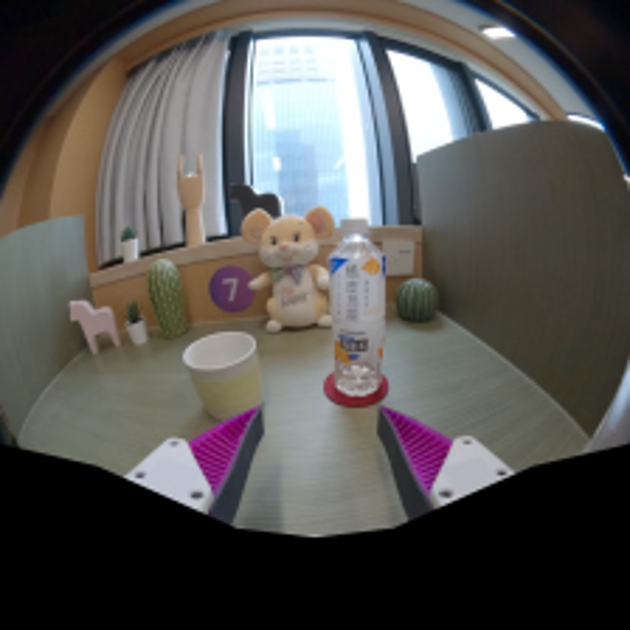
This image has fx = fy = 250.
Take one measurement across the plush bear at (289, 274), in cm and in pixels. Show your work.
Real size ≈ 23.3 cm
Edge pixels: (287, 213), (292, 326)
Size in pixels = √((292 - 287)² + (326 - 213)²) = 113 px
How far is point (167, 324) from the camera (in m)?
0.505
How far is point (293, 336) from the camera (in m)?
0.498
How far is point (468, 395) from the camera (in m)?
0.274
